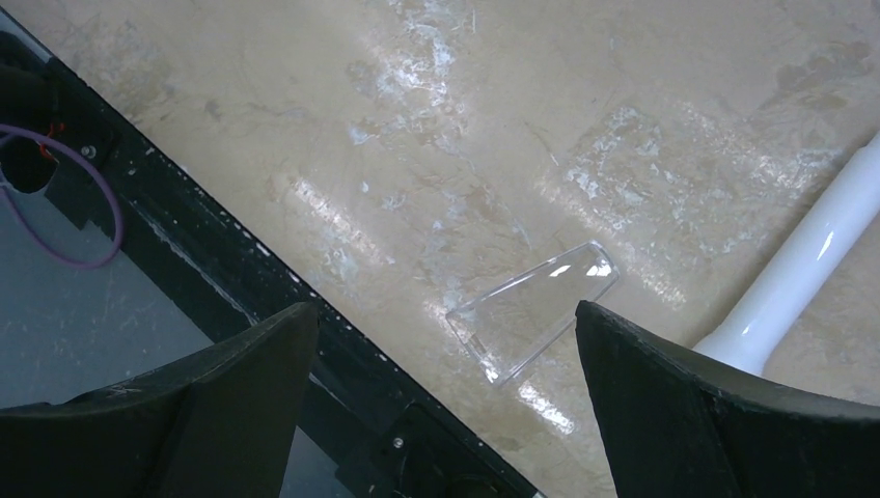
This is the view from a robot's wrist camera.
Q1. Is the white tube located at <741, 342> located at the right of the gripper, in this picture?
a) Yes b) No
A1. a

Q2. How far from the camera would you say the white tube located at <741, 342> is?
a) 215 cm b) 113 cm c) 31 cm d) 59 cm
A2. c

